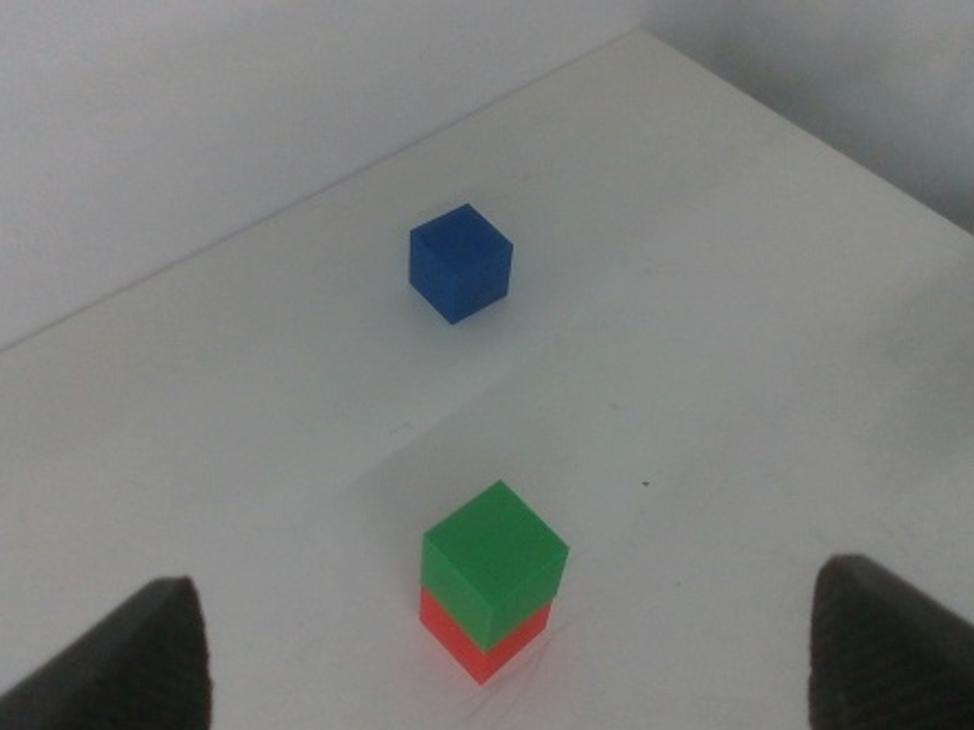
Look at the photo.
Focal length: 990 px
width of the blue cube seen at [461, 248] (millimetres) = 75
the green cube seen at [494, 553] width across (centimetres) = 6.7
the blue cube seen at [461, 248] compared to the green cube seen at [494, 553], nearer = green cube
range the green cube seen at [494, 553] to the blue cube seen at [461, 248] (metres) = 0.273
